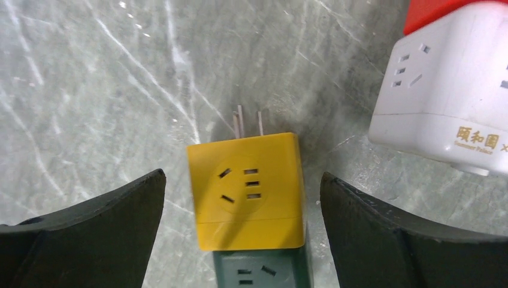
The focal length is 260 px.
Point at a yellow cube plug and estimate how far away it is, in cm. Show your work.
Location: (245, 169)
Endpoints: (241, 138), (255, 249)
Span in the image = sqrt((255 - 241)**2 + (249 - 138)**2) = 112 px
Actual span ~ 5.9 cm
Depth = focal length * actual span / span in the image = 260 * 5.9 / 112 = 13.7 cm
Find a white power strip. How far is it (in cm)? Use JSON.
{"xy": [440, 117], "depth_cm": 9.5}
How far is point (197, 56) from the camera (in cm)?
19.1
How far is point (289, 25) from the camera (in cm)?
17.5
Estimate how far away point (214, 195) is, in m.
0.14
